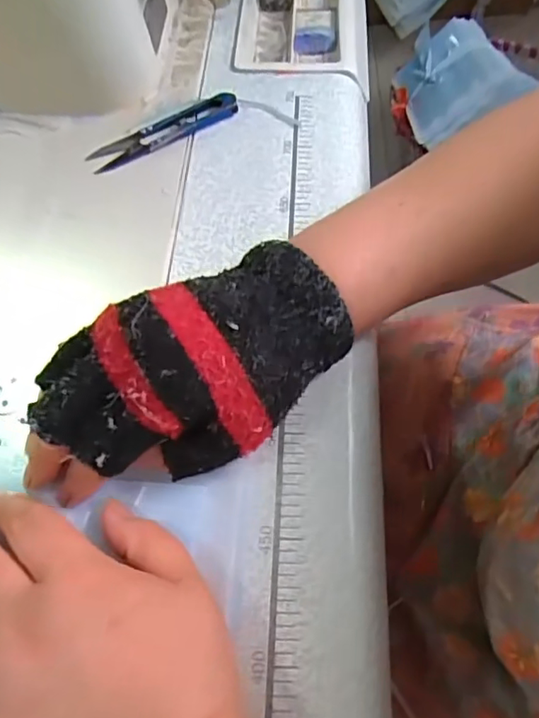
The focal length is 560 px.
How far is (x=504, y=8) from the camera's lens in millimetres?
1558

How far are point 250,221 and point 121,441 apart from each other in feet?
0.55

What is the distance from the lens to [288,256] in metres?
0.26

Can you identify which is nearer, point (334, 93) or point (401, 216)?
point (401, 216)

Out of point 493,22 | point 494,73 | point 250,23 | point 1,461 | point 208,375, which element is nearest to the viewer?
point 208,375

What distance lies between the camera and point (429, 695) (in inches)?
14.62

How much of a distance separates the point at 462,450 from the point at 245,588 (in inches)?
9.96

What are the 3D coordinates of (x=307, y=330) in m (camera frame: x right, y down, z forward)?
(0.017, -0.013, 0.251)

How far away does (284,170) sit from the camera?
0.36m

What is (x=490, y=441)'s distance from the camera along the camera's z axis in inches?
16.75

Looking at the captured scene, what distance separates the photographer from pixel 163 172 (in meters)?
0.36

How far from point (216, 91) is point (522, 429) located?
33.1 centimetres

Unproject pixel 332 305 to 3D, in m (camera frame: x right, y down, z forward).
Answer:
(0.029, -0.025, 0.254)

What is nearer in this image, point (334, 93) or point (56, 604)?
point (56, 604)

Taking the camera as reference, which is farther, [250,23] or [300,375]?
[250,23]

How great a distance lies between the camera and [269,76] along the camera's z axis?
40.4 cm

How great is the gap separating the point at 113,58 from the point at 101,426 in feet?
0.86

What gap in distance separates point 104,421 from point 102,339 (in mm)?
34

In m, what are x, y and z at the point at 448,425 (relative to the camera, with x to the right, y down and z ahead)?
(0.142, 0.053, 0.435)

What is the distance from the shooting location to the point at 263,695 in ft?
0.75

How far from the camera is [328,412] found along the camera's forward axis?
0.924 feet

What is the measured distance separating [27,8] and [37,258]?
14.4 cm

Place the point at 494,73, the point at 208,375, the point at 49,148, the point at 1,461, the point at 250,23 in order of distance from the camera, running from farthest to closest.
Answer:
the point at 494,73
the point at 250,23
the point at 49,148
the point at 1,461
the point at 208,375
